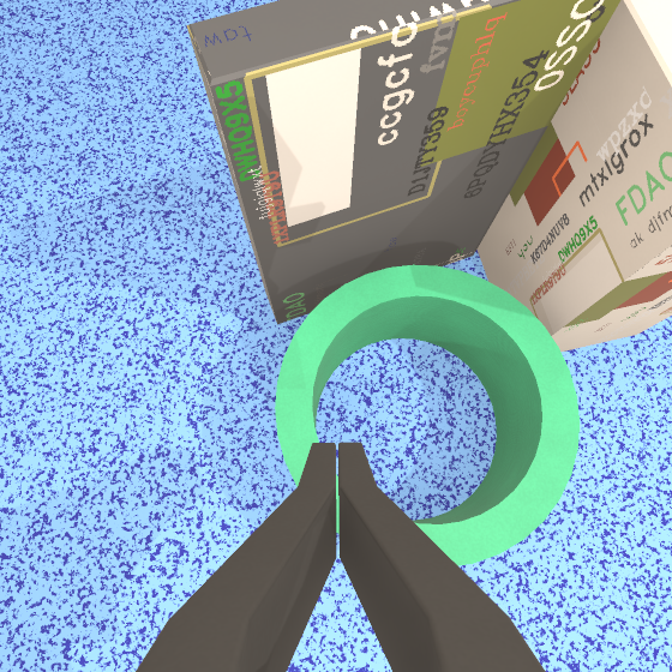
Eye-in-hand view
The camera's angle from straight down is 19°.
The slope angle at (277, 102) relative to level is 90°.
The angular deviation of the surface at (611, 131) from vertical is 0°.
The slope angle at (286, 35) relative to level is 0°.
